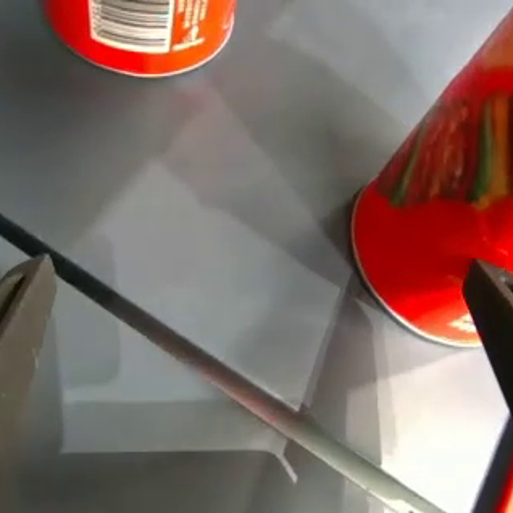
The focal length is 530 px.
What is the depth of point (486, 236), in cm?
12.2
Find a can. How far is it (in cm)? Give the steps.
Position in the image: (144, 37)
Endpoints: (62, 38), (228, 38)
Size in pixels = 228 - 62 = 166 px
Real size ~ 5.7 cm
Distance = focal length * real size / size in pixels = 530 * 5.7 / 166 = 18.2 cm
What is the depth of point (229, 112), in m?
0.187
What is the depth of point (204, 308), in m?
0.160
